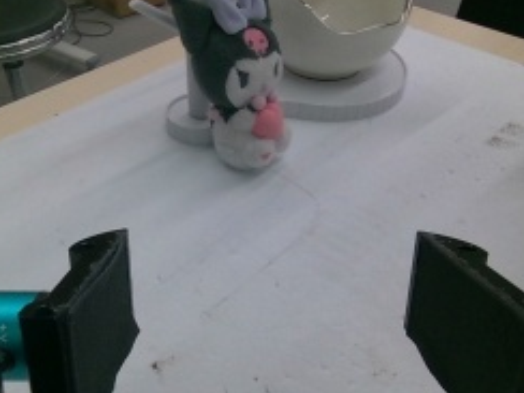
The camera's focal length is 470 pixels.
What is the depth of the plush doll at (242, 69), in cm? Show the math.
Actual span ≈ 6.0 cm
Edge pixels: (196, 79), (283, 62)
Apparent span = √((283 − 196)² + (79 − 62)²) = 89 px
Depth = focal length × actual span / apparent span = 470 × 6.0 / 89 = 31.7 cm
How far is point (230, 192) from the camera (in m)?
0.34
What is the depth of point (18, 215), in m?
0.32
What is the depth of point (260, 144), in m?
0.33
